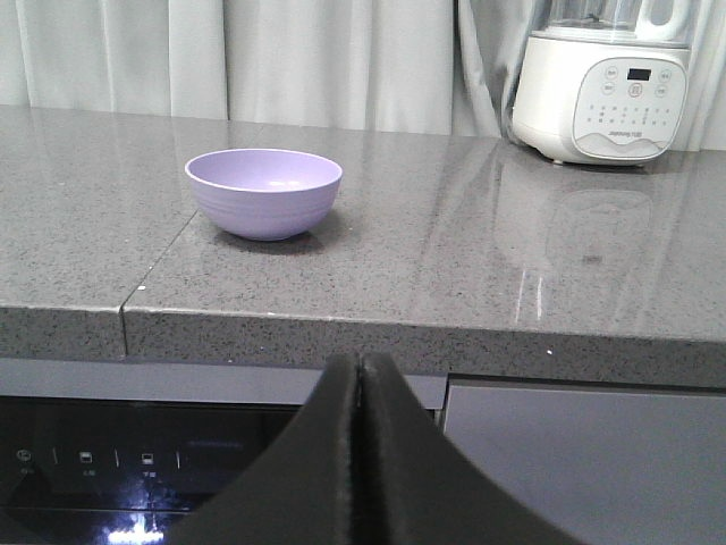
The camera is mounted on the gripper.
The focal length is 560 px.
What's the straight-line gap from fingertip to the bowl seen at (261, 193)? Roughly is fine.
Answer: approx 32 centimetres
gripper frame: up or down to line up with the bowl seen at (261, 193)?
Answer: down
